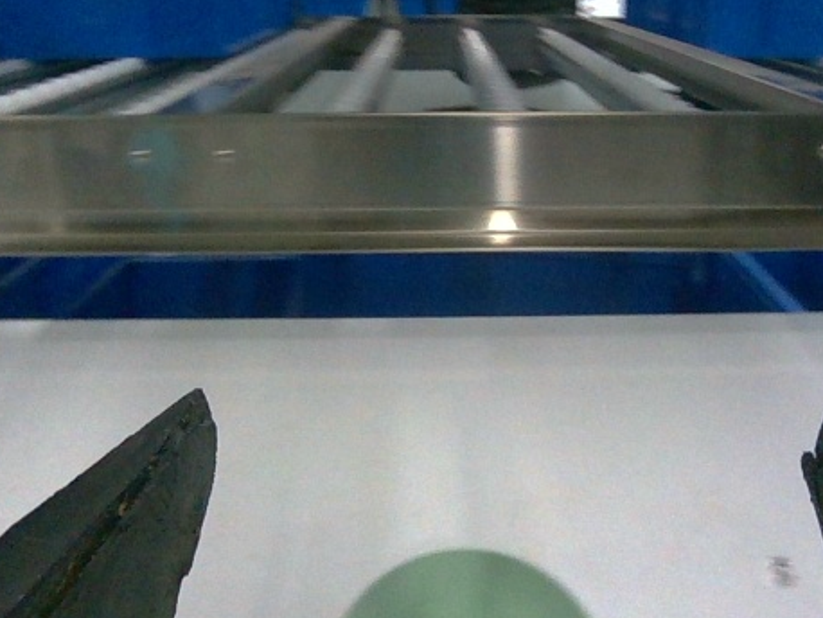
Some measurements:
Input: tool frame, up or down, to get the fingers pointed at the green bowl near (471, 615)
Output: Down
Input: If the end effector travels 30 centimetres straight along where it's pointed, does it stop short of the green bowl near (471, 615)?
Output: No
